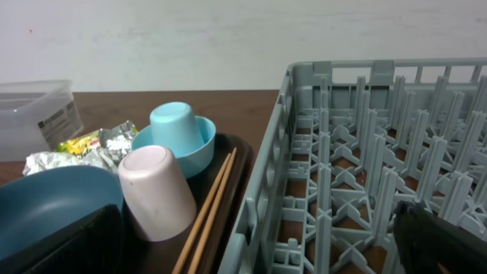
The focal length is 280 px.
To slide the white cup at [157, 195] away from the centre of the photo, which side of it should I push, right or left?
Options: right | left
right
In the camera image, if the gripper moves a little to the right, is it moving toward or away from the white cup?
Options: away from | toward
away from
